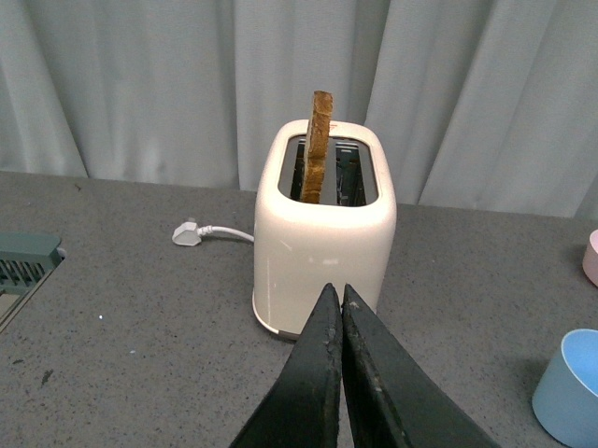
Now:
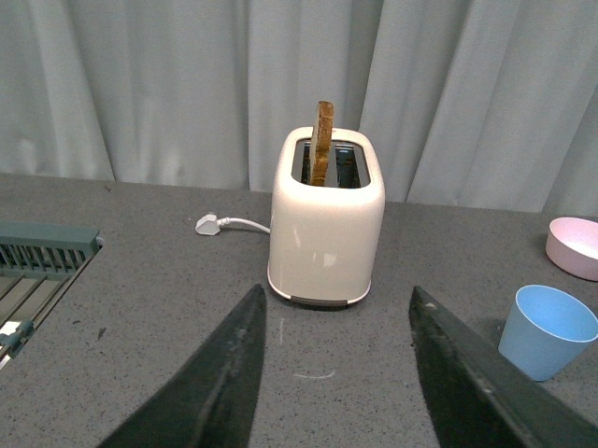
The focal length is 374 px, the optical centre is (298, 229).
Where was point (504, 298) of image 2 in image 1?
[535, 329]
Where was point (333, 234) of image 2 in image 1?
[330, 263]
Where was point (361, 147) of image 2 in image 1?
[367, 146]
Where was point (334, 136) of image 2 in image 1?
[334, 133]
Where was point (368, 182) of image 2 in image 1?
[375, 196]
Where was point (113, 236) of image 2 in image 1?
[77, 247]
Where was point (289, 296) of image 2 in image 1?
[276, 330]
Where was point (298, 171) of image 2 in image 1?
[288, 179]
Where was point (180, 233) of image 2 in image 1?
[155, 243]
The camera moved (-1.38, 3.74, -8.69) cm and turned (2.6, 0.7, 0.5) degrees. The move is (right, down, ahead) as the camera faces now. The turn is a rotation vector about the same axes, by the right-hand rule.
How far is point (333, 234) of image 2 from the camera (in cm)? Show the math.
Match in image 1: (330, 263)
Lens distortion: small
Without the rotation = (330, 263) rotated by (-2.6, -0.7, -0.5) degrees = (326, 280)
Shift in y = 280 − 234 = 46 px
Pixels from centre = 280 − 229 = 51 px
Depth = (focal length × move down − pixels from centre × move ahead) ÷ shift = (374 × 3.74 − 51 × (-8.69)) ÷ 46 = (1398.76 − (-443.19)) ÷ 46 = 1841.95 ÷ 46 = 40.0 cm
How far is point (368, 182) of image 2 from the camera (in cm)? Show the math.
Match in image 1: (375, 196)
Lens distortion: small
Without the rotation = (375, 196) rotated by (-2.6, -0.7, -0.5) degrees = (370, 212)
Shift in y = 212 − 182 = 30 px
Pixels from centre = 212 − 229 = -17 px
Depth = (focal length × move down − pixels from centre × move ahead) ÷ shift = (374 × 3.74 − (-17) × (-8.69)) ÷ 30 = (1398.76 − 147.73) ÷ 30 = 1251.03 ÷ 30 = 41.7 cm
